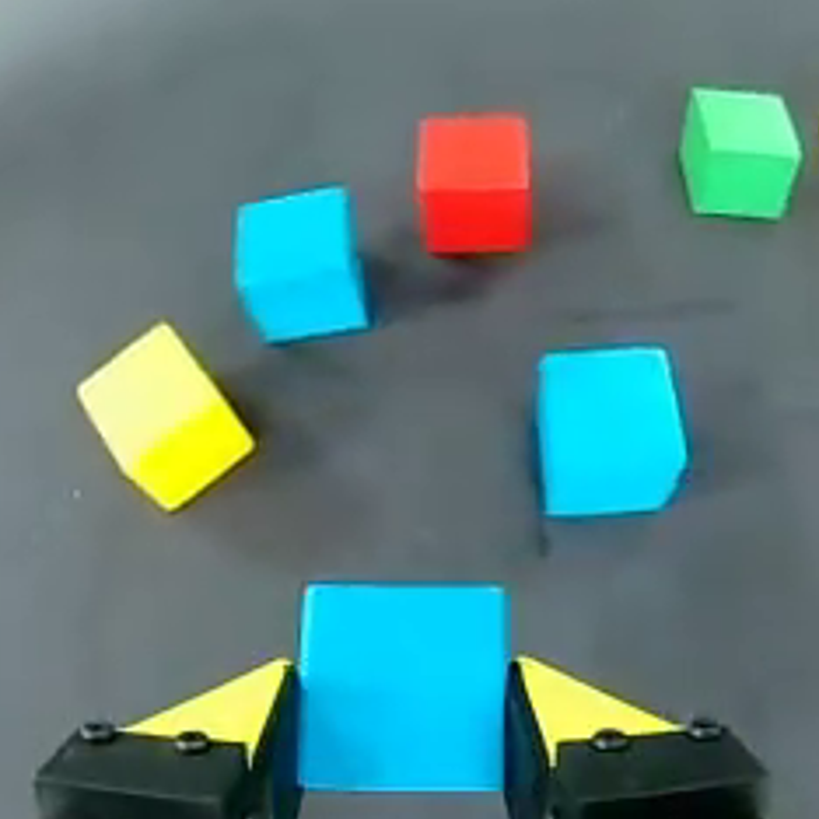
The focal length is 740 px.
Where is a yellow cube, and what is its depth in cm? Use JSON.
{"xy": [169, 425], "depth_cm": 17.0}
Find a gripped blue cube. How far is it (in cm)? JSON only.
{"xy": [400, 663], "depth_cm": 9.6}
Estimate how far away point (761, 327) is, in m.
0.200
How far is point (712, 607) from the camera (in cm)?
16.5
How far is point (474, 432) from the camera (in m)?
0.194
